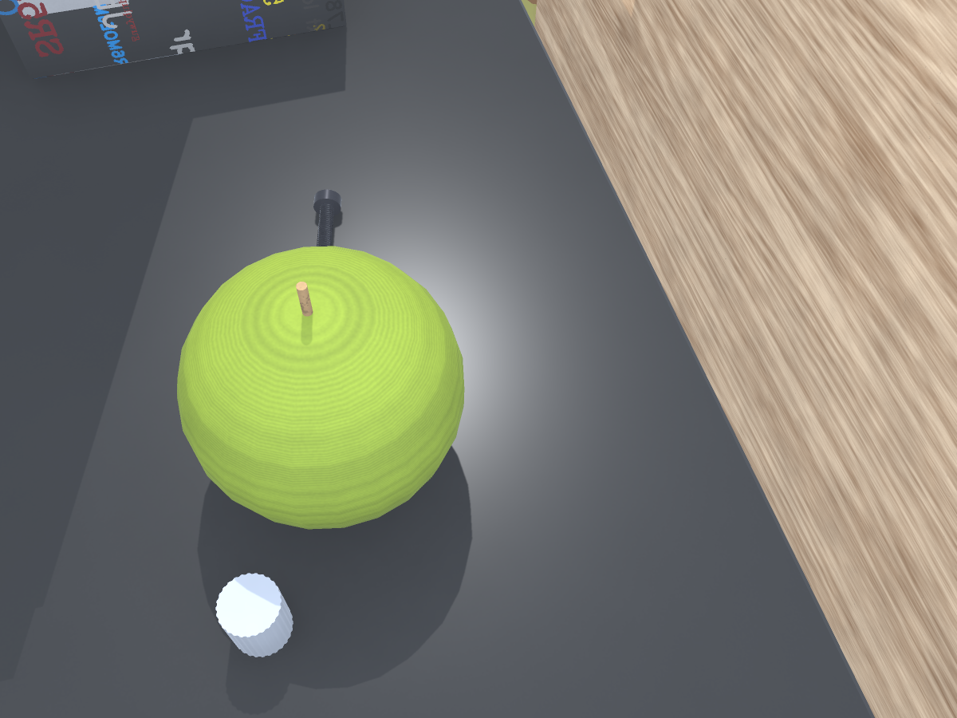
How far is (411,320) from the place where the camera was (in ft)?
0.706

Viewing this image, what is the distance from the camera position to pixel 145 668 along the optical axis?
0.230 m

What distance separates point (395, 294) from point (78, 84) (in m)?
0.208

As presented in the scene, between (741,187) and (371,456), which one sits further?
(741,187)

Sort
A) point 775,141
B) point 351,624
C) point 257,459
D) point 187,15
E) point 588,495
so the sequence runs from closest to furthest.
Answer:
point 257,459 → point 351,624 → point 588,495 → point 187,15 → point 775,141

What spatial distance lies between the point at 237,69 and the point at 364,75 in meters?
0.051

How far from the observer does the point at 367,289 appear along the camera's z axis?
214 millimetres

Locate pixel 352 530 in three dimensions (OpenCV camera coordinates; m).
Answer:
(-0.036, 0.049, 0.251)

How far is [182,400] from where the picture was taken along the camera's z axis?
217mm

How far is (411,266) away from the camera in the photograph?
303mm

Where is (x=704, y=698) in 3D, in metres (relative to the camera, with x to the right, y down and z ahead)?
(0.059, 0.088, 0.230)

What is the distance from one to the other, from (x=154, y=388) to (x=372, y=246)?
0.283ft

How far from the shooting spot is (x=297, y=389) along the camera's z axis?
200 millimetres

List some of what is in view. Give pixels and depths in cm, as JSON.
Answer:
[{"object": "cap", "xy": [254, 614], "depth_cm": 21.8}]

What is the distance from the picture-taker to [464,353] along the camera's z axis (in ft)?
0.933

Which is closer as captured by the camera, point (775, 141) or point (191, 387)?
point (191, 387)

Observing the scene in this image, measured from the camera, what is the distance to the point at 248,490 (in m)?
0.212

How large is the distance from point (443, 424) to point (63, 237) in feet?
0.554
